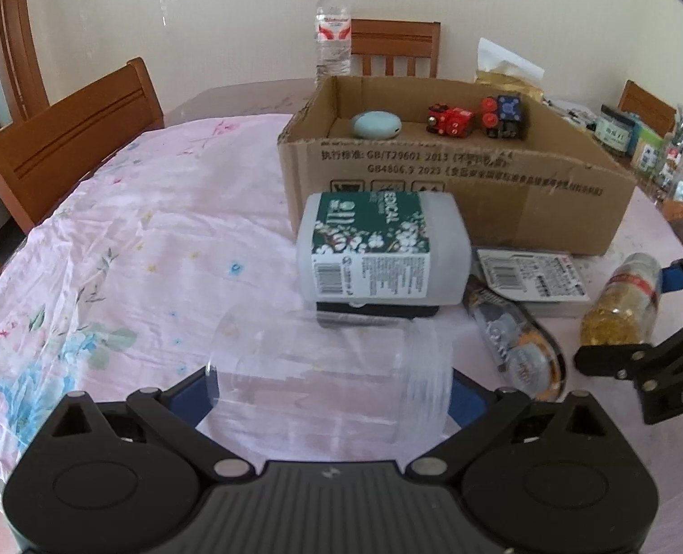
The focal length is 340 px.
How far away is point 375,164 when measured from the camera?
18.2 centimetres

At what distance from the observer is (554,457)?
54 mm

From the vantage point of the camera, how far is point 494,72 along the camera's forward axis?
0.478 m

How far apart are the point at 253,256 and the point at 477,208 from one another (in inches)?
5.94

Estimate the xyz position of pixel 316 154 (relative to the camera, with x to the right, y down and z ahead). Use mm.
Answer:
(-13, -69, 180)

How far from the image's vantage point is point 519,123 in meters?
0.329

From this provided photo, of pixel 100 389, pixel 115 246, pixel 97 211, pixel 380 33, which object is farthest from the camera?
pixel 380 33

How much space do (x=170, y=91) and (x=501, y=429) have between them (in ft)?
5.540

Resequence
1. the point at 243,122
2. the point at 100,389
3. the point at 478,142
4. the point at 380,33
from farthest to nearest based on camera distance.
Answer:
the point at 380,33 > the point at 243,122 > the point at 478,142 > the point at 100,389

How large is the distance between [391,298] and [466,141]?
26.9 cm

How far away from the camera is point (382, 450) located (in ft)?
0.431

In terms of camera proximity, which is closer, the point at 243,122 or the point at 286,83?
the point at 243,122

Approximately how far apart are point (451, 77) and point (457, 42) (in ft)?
0.520

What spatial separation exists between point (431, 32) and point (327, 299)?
1272 mm

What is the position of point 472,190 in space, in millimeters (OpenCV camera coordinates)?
(79, -53, 188)

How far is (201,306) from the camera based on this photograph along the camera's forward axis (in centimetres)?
19.3

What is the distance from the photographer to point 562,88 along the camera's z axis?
1.053 m

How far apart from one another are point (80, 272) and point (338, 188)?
214 mm

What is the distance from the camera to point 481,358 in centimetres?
16.4

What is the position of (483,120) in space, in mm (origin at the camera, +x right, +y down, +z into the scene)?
(169, -187, 341)

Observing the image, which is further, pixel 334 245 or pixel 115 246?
pixel 115 246

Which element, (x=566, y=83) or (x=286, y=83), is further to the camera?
(x=566, y=83)

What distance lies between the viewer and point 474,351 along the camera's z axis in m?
0.167
